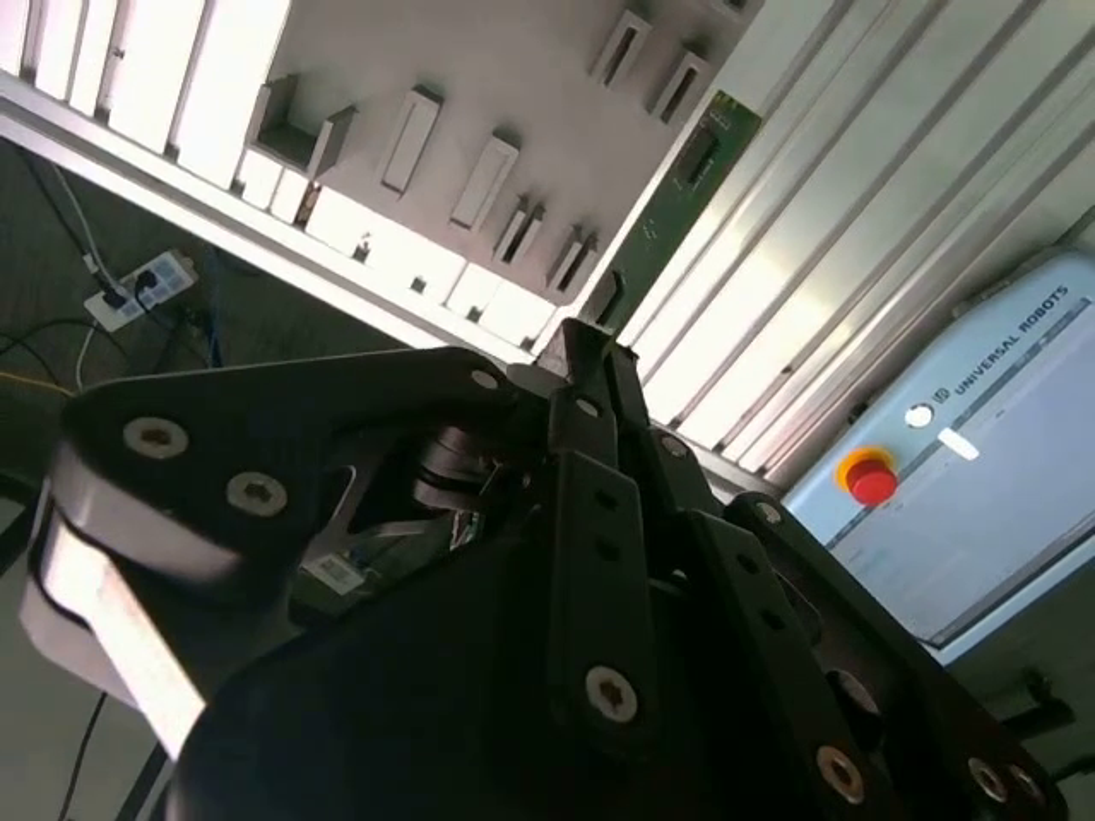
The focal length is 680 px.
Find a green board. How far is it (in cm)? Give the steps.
Position in the image: (721, 137)
Opposite edges: (600, 323), (741, 105)
Apparent size = √((741 − 600)² + (323 − 105)²) = 260 px
Physical size ≈ 5.8 cm
Depth = focal length × physical size ÷ apparent size = 680 × 5.8 ÷ 260 = 15.2 cm
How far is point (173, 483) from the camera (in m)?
0.07
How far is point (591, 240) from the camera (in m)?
0.40
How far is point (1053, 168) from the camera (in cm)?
38.0
